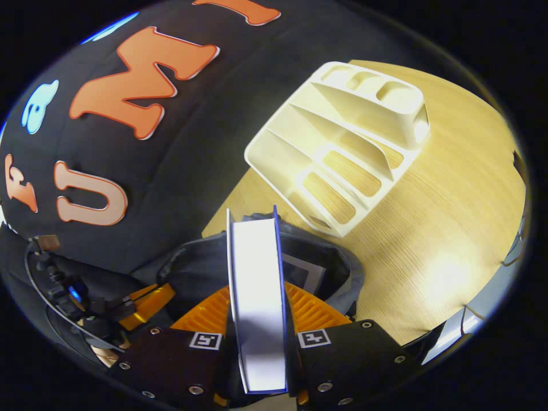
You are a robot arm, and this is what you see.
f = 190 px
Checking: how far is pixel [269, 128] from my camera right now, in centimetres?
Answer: 36.0 cm
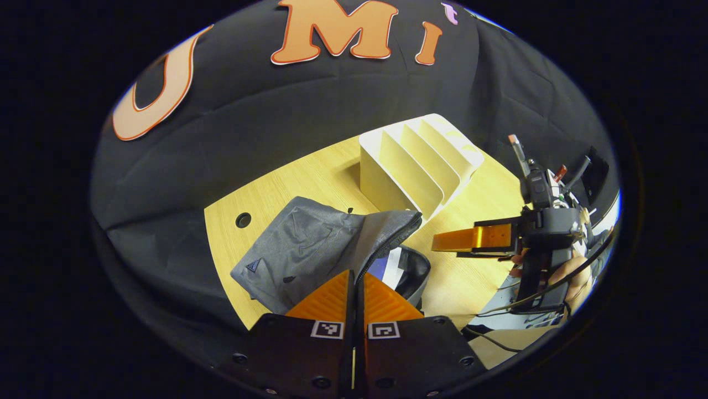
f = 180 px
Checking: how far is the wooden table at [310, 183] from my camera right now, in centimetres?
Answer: 54.3 cm
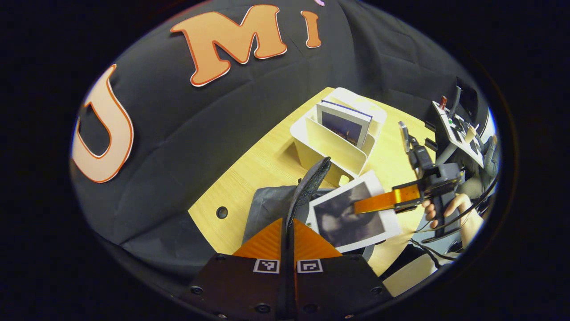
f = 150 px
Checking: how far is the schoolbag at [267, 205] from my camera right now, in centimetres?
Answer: 44.4 cm
